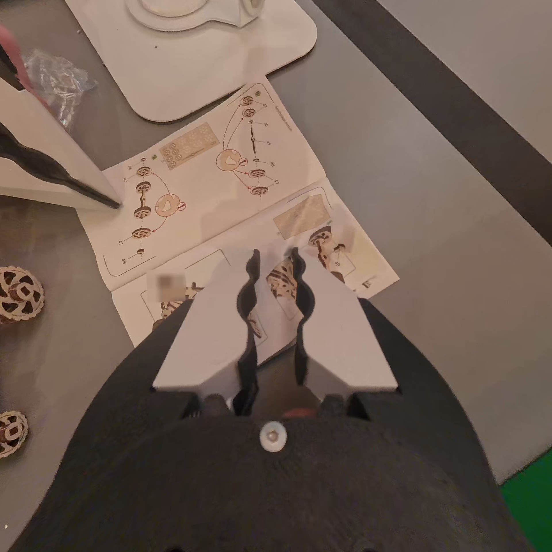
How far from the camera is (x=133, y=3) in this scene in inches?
7.78

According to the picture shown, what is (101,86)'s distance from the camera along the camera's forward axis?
0.618 feet

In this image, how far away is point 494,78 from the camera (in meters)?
0.18

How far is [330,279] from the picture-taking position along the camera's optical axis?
0.348 feet

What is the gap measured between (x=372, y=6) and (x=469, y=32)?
0.279 feet

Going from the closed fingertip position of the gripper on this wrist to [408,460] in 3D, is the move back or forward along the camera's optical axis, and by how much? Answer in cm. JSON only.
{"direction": "back", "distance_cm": 10.6}

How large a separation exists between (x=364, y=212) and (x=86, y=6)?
302 mm

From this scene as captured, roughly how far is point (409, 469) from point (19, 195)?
0.686 ft

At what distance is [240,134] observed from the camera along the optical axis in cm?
16.7

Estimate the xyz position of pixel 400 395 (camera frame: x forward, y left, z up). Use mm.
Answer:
(61, -33, -32)

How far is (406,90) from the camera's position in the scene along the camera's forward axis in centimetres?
18.4

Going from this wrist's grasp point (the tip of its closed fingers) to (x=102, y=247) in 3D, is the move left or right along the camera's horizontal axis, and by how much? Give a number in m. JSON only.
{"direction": "left", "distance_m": 0.117}

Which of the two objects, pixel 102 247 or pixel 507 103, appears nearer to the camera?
pixel 102 247

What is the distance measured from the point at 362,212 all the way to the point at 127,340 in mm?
174

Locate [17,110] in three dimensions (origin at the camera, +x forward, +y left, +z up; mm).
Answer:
(117, 131, 84)

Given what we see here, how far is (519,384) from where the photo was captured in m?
0.13

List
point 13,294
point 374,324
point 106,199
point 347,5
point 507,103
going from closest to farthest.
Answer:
1. point 374,324
2. point 13,294
3. point 106,199
4. point 507,103
5. point 347,5

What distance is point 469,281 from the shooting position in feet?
0.49

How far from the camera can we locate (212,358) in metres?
0.07

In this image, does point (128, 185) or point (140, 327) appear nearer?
point (140, 327)

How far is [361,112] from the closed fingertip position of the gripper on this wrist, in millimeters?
132

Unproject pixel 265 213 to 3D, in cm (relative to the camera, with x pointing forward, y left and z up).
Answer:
(14.9, 0.7, 4.0)

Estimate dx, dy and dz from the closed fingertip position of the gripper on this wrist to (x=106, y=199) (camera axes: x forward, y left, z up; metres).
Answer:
(0.001, 0.113, 0.036)

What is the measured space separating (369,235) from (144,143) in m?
0.18

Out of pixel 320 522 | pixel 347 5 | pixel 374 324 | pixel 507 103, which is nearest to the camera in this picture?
pixel 320 522

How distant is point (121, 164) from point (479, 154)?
262 millimetres

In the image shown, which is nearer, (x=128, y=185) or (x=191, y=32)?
(x=128, y=185)
